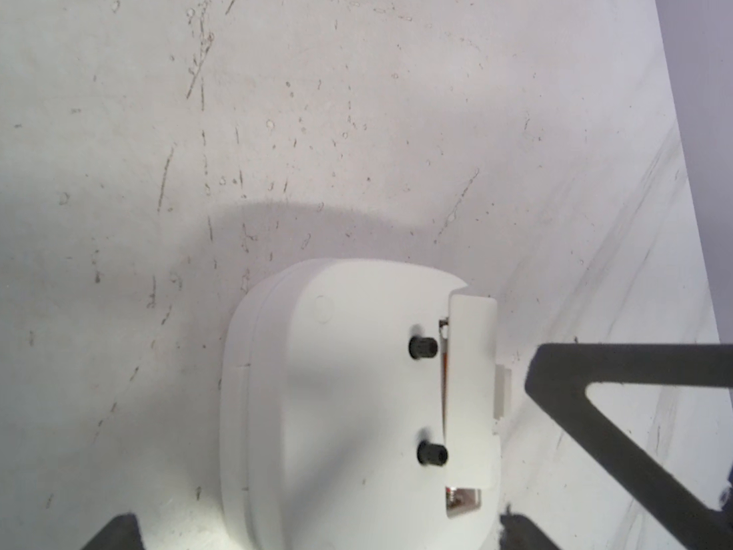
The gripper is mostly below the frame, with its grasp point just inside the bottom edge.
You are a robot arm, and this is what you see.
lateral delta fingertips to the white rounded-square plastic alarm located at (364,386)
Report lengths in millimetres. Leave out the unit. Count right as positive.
11
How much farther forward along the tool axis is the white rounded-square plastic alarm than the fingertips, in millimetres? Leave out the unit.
38
